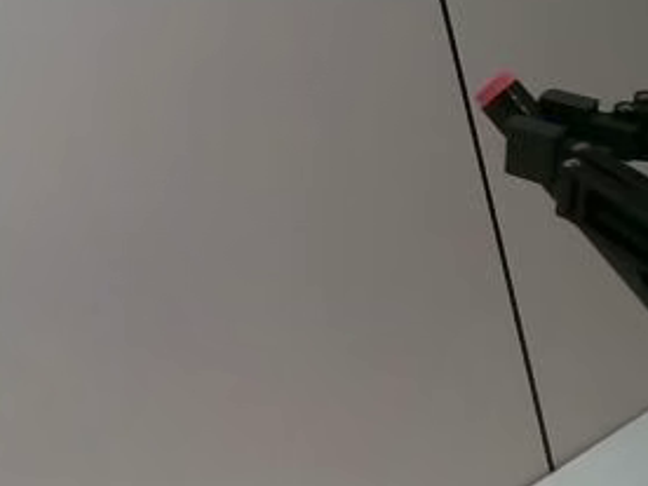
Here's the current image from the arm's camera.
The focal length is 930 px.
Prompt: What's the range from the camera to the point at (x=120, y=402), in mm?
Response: About 512 millimetres

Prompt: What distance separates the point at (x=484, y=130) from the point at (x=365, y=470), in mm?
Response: About 236 millimetres

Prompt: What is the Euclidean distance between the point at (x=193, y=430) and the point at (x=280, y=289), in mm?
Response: About 98 millimetres

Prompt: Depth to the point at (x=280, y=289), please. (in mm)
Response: About 555 millimetres

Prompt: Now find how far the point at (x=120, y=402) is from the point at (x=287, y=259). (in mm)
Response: About 129 millimetres

